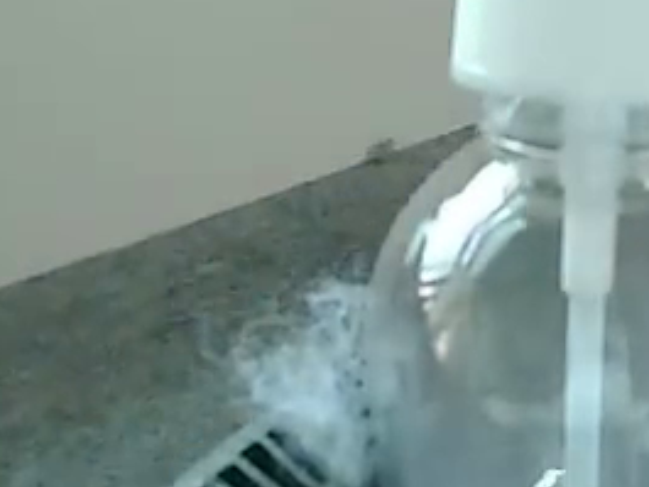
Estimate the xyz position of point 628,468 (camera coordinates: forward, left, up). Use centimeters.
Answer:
(9.6, -2.7, -2.0)

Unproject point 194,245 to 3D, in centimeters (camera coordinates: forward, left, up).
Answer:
(45.0, 5.1, -0.1)

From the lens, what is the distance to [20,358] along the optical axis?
1.342 feet

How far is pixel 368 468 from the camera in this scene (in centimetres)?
11.2

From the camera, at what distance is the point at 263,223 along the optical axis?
0.455m

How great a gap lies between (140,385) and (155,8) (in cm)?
14.0

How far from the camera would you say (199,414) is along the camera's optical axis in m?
0.364

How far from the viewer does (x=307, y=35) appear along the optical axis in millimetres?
446

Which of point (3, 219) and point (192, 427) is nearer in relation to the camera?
point (192, 427)

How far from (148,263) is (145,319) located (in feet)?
0.122

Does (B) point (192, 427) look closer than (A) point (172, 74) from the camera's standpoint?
Yes

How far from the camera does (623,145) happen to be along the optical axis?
0.293ft

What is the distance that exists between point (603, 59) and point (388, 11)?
0.379 metres

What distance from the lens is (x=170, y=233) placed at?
46.1 centimetres

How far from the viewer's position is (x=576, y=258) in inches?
3.64

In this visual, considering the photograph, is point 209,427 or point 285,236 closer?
point 209,427

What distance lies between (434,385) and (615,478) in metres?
0.018

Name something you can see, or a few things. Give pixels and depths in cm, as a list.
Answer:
- bottle (596, 360): 9.4 cm
